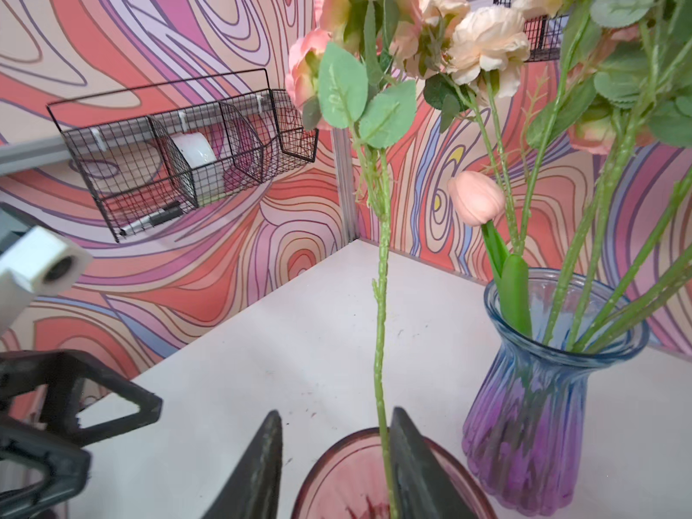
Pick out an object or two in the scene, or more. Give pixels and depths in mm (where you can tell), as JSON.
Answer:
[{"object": "pink vase", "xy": [338, 489], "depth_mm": 163}, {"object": "flower stem", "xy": [379, 342]}]

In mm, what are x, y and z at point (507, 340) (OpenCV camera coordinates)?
(121, 58, 226)

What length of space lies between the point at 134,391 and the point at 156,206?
0.407 m

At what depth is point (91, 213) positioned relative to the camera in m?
0.469

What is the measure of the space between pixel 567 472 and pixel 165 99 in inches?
28.14

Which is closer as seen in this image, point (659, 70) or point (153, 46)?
point (659, 70)

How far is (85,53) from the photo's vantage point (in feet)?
1.342

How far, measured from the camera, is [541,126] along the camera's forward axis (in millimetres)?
240

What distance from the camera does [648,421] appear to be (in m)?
0.368

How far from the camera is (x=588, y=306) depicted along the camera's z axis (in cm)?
23.6

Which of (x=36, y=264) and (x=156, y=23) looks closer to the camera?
(x=36, y=264)

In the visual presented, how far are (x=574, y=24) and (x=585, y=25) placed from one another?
1.3cm

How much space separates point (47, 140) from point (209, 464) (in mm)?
479

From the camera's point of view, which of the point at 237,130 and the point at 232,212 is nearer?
the point at 237,130

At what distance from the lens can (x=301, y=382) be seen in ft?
1.531

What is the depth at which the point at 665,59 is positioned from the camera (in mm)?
176

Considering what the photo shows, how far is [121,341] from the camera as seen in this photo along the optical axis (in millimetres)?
548

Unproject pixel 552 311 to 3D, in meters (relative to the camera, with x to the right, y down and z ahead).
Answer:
(0.171, 0.040, 0.251)
